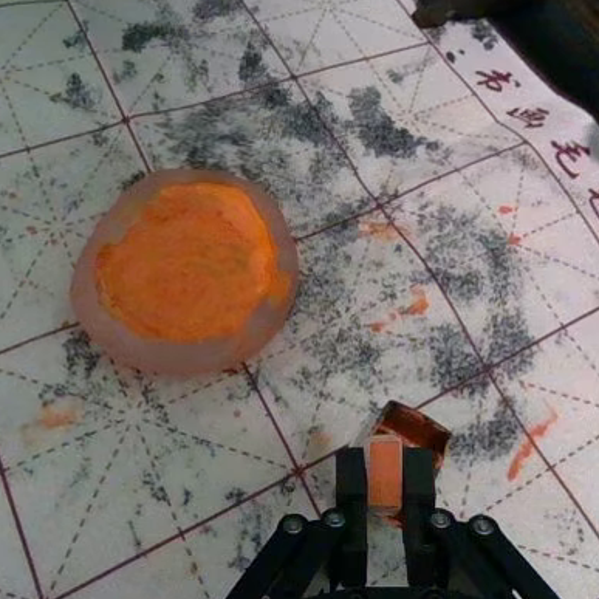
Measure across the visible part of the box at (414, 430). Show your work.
Physical span ≈ 2.7 cm
Edges: (381, 412), (445, 447)
Span in the image = √((445 - 381)² + (447 - 412)²) = 73 px
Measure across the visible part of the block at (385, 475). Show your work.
Physical span ≈ 1.9 cm
Edges: (385, 435), (385, 514)
Span in the image = 514 - 435 = 79 px
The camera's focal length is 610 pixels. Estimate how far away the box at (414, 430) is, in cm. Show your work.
Distance = focal length × physical span / span in the image = 610 × 2.7 / 73 = 22.6 cm
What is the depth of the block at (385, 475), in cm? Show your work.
Distance = focal length × physical span / span in the image = 610 × 1.9 / 79 = 14.7 cm
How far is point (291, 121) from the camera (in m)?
0.337
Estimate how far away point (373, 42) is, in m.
0.380
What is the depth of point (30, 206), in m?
0.283
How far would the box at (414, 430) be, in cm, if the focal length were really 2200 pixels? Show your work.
Distance = focal length × physical span / span in the image = 2200 × 2.7 / 73 = 81.4 cm
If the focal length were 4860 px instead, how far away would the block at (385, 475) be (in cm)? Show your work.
Distance = focal length × physical span / span in the image = 4860 × 1.9 / 79 = 116.9 cm
